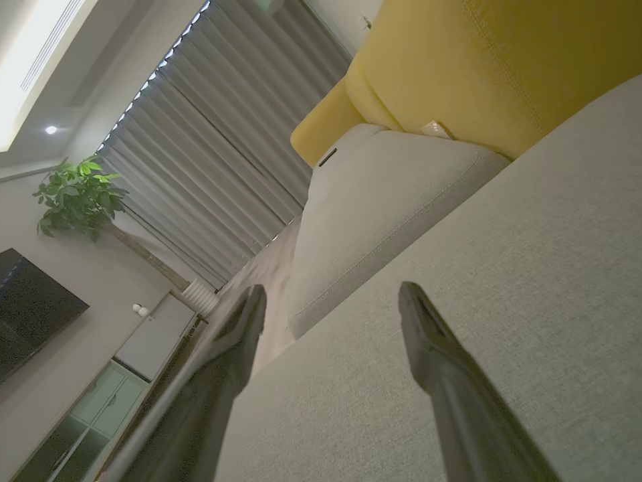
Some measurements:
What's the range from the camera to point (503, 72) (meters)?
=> around 0.499 meters
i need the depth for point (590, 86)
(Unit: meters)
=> around 0.468 meters
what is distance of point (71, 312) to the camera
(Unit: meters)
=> around 2.525 meters
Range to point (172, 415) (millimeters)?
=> around 62 millimeters
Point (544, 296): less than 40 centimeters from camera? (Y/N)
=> Y
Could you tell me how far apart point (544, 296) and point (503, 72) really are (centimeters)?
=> around 41.6 centimeters
